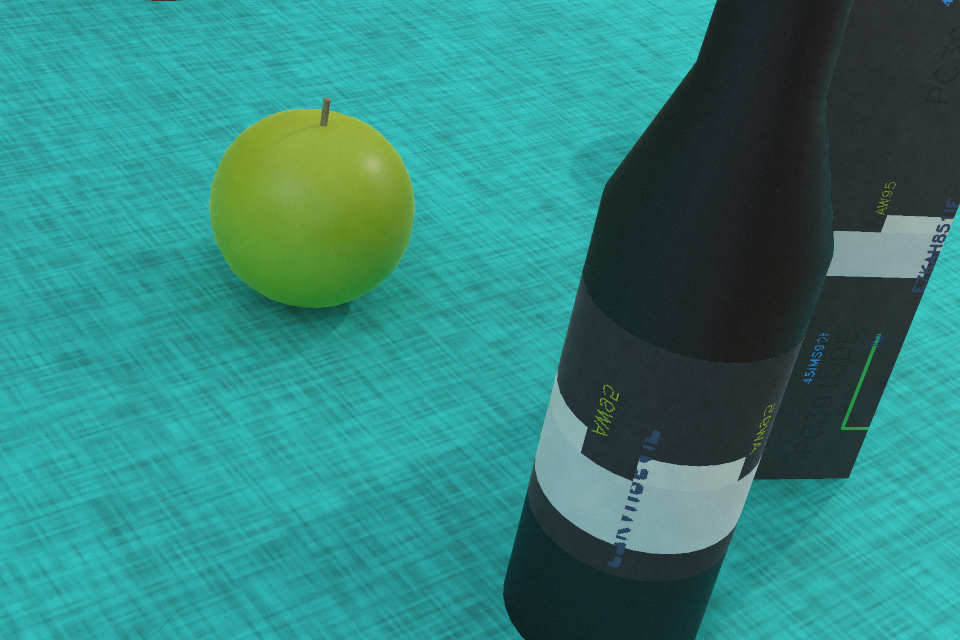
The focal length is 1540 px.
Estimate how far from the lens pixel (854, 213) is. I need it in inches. 18.5 inches
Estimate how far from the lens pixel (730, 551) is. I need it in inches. 19.6 inches
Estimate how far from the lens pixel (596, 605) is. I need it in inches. 16.8 inches
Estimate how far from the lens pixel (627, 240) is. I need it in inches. 14.7 inches
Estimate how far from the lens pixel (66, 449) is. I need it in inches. 19.0 inches
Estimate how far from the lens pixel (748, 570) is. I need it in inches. 19.4 inches
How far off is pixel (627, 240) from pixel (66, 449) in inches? 8.1 inches
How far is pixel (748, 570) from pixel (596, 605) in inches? 3.3 inches
